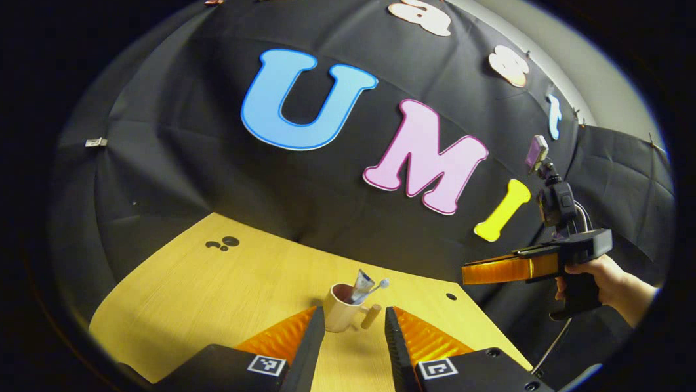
depth diff the spot at (311,268) - the spot at (367,356): 0.28 meters
the spot at (525,146) distance from lens: 0.59 meters
farther of the spot at (439,174) and the spot at (267,125): the spot at (439,174)
depth of the spot at (374,165): 0.59 meters
depth to the spot at (448,294): 0.70 meters
d(the spot at (311,268), the spot at (439,174)): 0.51 meters
